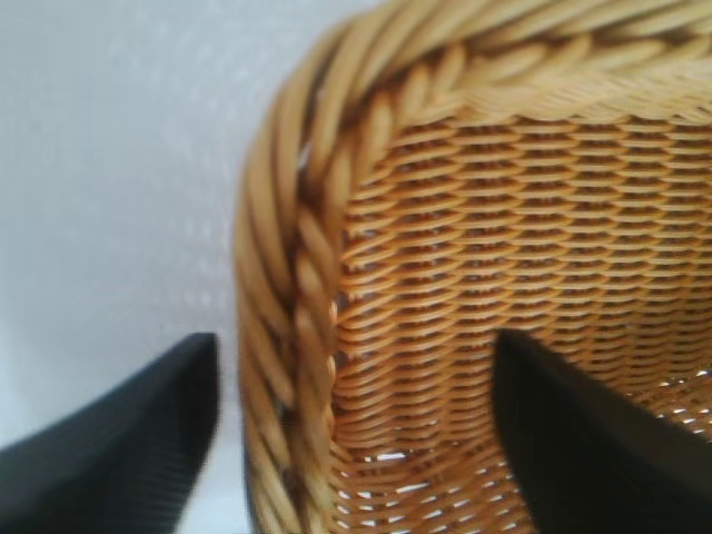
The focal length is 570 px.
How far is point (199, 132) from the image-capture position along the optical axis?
0.514ft

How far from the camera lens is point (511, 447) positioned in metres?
0.114

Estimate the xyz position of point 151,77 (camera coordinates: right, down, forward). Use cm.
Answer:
(-5.4, -4.5, 14.8)

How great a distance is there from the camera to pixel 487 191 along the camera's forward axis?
176mm

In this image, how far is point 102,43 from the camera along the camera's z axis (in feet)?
0.465

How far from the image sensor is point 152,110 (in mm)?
151

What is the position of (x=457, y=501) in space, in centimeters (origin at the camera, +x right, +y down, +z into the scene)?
(3.3, 8.7, 20.2)

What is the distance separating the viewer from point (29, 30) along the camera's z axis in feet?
0.446

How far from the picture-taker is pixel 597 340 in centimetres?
21.4

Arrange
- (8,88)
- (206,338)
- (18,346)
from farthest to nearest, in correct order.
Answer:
(18,346), (8,88), (206,338)

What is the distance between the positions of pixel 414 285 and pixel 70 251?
98 millimetres

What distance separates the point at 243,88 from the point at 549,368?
0.353 feet

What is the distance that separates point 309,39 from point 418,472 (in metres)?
0.149

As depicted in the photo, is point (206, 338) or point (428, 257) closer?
point (206, 338)

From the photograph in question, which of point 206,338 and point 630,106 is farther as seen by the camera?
point 630,106

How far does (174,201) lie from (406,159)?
0.216 ft

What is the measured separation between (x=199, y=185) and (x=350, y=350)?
67mm

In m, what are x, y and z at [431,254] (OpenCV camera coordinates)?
(0.021, 0.001, 0.176)

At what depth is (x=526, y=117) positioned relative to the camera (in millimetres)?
170

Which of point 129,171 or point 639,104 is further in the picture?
point 639,104

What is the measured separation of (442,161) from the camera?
0.167 m

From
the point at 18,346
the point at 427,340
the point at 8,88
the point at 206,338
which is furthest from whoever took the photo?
the point at 427,340

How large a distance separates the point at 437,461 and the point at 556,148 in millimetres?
116
